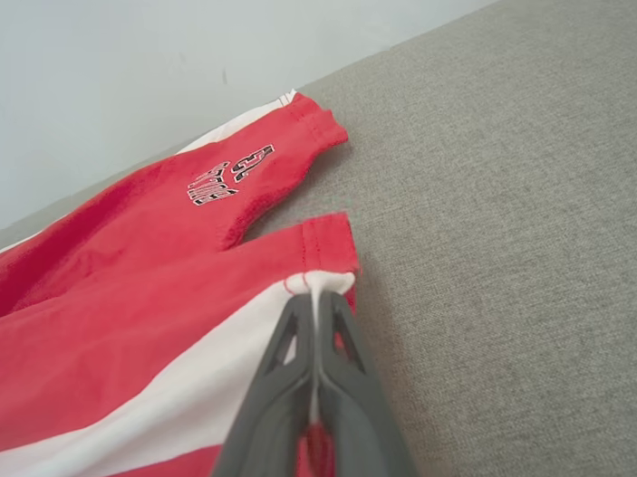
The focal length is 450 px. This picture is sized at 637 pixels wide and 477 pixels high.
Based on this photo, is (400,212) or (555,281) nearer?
(555,281)

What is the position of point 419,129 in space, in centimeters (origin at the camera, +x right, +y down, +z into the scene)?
(5.8, -6.1, 26.0)

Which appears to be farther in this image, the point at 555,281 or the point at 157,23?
the point at 157,23

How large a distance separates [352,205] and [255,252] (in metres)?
0.072

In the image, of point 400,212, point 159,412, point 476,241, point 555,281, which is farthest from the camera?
point 400,212

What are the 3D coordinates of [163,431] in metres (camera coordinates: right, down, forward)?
(-0.050, 0.061, 0.136)

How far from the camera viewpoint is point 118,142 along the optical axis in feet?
2.066

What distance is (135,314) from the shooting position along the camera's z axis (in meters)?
0.173

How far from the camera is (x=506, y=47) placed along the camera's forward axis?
11.79 inches

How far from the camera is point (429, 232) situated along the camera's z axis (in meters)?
0.196

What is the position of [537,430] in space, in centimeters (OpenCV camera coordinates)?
(6.6, 5.8, 12.6)

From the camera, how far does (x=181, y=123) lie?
0.615m

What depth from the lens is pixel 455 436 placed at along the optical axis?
13.4 centimetres

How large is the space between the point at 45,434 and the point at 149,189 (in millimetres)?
180

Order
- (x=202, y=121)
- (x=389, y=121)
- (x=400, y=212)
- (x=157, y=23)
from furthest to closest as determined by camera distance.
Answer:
1. (x=202, y=121)
2. (x=157, y=23)
3. (x=389, y=121)
4. (x=400, y=212)

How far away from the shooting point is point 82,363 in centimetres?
16.1

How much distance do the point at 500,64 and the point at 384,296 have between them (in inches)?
7.25

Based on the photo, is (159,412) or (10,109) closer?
(159,412)

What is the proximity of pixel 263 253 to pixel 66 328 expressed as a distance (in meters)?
0.086

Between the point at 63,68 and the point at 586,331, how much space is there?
63.6 centimetres

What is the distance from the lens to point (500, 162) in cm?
21.0

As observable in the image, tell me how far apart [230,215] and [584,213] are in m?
0.164

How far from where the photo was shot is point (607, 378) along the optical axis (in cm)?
12.8
